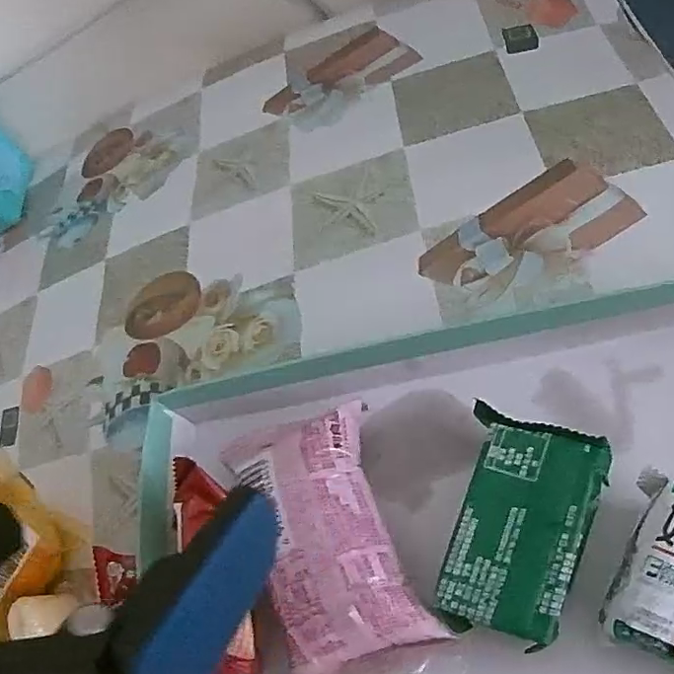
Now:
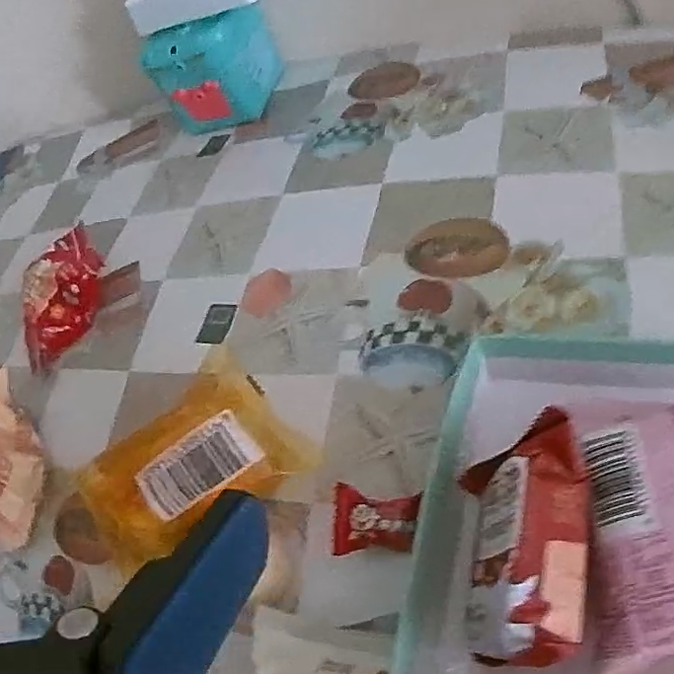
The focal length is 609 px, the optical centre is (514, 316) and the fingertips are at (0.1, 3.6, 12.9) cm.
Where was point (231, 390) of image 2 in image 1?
[8, 489]
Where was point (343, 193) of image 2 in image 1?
[79, 278]
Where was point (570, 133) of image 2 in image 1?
[251, 158]
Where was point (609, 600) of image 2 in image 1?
[275, 617]
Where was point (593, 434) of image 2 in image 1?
[241, 467]
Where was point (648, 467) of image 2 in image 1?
[281, 490]
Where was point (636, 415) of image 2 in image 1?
[276, 441]
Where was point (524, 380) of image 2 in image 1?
[213, 421]
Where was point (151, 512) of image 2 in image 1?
out of view
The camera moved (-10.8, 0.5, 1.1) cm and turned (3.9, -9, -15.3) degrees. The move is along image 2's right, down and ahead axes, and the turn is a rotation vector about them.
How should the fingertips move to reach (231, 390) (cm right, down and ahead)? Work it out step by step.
In image 1: (8, 489)
Lens distortion: too large to triangulate
Depth ~ 23.0 cm
Right of the camera ~ -11.6 cm
Down from the camera ~ 3.0 cm
From the fingertips = (right, down, depth) - fingertips = (-11.6, 3.0, 23.0) - (0.1, 3.6, 12.9) = (-11.7, -0.6, 10.1) cm
Would closing now pinch that exact spot? no
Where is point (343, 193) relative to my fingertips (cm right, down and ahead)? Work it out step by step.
In image 1: (79, 278)
Lens distortion: too large to triangulate
Depth ~ 33.9 cm
Right of the camera ~ -9.9 cm
Down from the camera ~ -7.2 cm
From the fingertips = (right, down, depth) - fingertips = (-9.9, -7.2, 33.9) - (0.1, 3.6, 12.9) = (-10.0, -10.8, 21.0) cm
Would closing now pinch that exact spot? no
